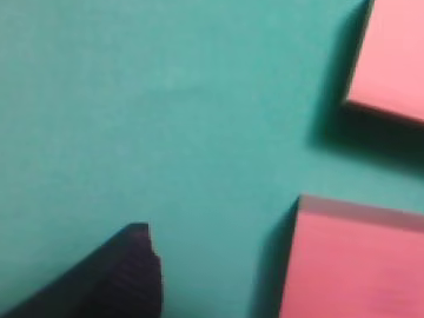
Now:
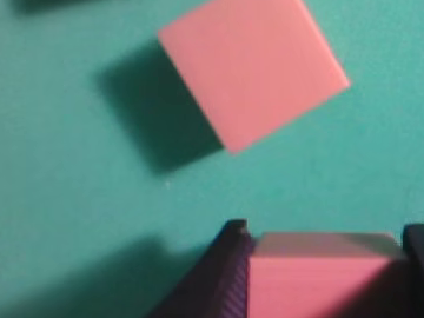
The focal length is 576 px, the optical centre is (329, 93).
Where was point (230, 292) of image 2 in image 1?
on the gripper
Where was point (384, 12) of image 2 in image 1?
out of view
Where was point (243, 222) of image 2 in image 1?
on the gripper
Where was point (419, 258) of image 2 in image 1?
on the gripper
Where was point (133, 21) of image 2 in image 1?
out of view
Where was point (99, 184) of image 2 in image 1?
out of view
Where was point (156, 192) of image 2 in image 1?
out of view
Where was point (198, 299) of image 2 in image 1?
on the gripper
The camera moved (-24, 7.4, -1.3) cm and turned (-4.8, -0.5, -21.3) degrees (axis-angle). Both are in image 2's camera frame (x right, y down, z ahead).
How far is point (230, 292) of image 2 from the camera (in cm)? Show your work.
Same point in image 1: it moves with the camera, so can't triangulate
Depth ~ 9.6 cm
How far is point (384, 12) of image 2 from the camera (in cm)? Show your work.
Same point in image 1: out of view, so can't triangulate
Depth ~ 14.8 cm
